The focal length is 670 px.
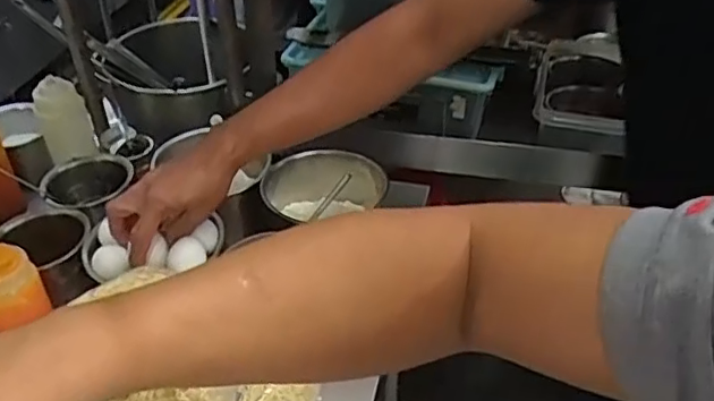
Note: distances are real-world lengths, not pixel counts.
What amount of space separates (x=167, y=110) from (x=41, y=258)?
33.8 centimetres

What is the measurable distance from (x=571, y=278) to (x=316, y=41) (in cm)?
76.0

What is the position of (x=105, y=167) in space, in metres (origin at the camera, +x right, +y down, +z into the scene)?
(-0.340, -0.045, 0.888)

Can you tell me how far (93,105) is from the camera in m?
1.03

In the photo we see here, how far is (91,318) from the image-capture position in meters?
0.29

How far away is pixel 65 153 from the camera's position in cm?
92.8

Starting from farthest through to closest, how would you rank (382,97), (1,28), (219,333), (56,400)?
(1,28) → (382,97) → (219,333) → (56,400)

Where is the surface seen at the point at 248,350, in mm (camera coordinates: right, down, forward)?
(-54, 75, 330)

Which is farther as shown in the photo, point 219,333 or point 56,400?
point 219,333

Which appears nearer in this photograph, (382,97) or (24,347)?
(24,347)

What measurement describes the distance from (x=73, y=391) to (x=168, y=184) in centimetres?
42.0

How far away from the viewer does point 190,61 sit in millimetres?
1217

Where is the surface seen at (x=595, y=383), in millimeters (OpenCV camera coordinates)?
(116, 89, 328)

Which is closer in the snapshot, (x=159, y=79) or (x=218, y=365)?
(x=218, y=365)

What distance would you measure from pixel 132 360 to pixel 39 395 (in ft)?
0.13

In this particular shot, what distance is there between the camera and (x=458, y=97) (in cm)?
94.4

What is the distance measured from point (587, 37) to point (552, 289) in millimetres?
1023

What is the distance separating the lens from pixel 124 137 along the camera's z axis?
0.93m

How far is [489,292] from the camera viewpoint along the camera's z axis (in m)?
0.36

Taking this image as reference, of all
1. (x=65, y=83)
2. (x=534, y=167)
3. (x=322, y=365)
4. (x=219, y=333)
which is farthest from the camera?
(x=534, y=167)

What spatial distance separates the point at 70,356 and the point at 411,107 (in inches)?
29.44

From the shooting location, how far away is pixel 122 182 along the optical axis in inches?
35.33

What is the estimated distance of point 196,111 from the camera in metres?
1.02
